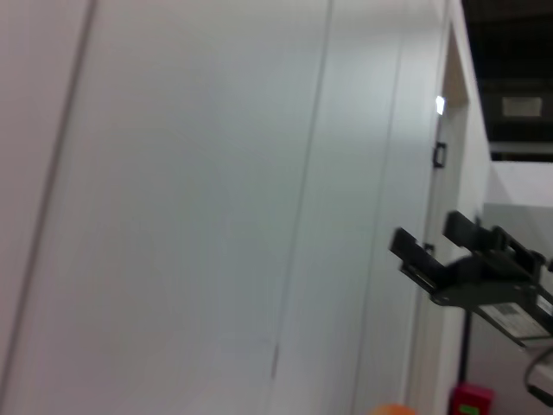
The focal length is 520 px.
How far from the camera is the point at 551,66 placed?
105.94 inches
